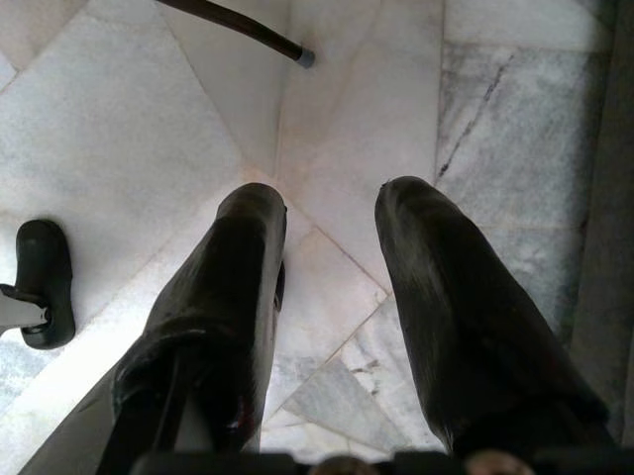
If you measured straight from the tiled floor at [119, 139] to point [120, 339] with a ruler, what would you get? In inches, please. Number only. 12.6
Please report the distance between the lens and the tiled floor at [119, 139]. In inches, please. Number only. 24.4
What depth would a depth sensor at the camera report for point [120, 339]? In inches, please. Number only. 25.4
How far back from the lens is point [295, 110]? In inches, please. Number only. 24.8
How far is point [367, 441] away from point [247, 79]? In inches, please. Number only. 24.7
